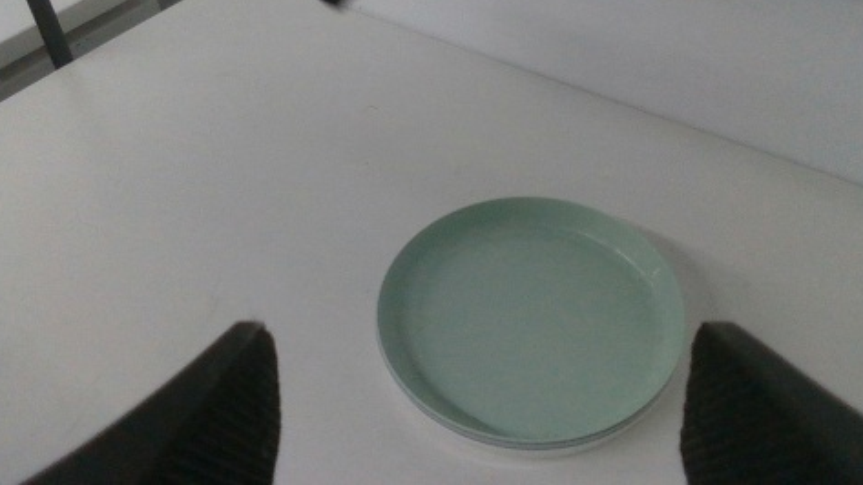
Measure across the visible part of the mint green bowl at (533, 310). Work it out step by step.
Real size: about 18.5 cm
Edges: (378, 324), (683, 324)
Size in the image = 683 - 378 = 305 px
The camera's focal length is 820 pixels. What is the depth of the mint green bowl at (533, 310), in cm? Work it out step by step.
Distance from the camera = focal length * real size / size in the image = 820 * 18.5 / 305 = 49.7 cm
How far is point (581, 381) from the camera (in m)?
0.483
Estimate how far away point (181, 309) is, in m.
0.547
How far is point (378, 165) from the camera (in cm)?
63.3
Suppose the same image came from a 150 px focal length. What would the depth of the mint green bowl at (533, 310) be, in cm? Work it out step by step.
Distance from the camera = focal length * real size / size in the image = 150 * 18.5 / 305 = 9.1 cm
